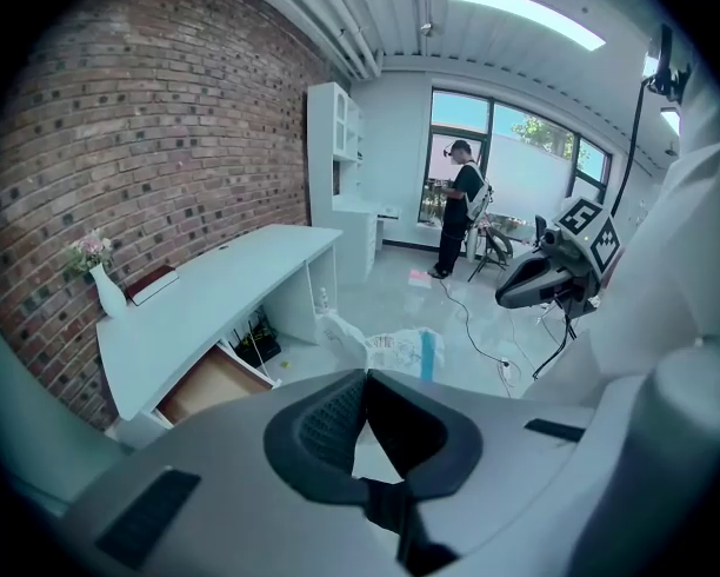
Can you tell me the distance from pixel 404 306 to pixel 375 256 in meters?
1.291

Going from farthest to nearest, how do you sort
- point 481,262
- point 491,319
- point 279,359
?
point 481,262
point 491,319
point 279,359

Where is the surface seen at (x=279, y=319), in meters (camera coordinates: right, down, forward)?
(-0.644, 0.250, 1.353)

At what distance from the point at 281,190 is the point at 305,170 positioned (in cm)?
47.6

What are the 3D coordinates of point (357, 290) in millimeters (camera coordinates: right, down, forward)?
(-34, 20, 2009)

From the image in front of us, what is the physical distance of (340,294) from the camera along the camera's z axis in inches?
75.28

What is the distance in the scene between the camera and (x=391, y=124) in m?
2.229

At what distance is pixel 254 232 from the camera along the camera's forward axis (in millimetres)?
1172

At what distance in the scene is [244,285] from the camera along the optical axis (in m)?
0.614

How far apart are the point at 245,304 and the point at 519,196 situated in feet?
14.171

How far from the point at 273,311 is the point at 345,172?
212.2 centimetres

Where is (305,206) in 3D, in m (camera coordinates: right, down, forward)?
(-0.625, -0.923, 1.870)

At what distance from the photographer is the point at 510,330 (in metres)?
1.440

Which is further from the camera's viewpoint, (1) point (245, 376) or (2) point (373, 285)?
(2) point (373, 285)

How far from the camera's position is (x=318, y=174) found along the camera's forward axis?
5.351ft

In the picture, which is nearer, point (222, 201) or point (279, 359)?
point (222, 201)

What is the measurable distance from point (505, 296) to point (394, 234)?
10.524ft

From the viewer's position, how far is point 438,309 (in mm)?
1746

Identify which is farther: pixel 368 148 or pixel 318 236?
pixel 368 148

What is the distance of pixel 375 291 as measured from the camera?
6.557ft

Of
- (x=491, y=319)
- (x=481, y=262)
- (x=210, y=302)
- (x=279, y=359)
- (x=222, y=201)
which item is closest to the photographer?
(x=210, y=302)

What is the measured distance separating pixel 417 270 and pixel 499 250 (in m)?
1.129

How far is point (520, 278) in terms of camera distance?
0.211 meters
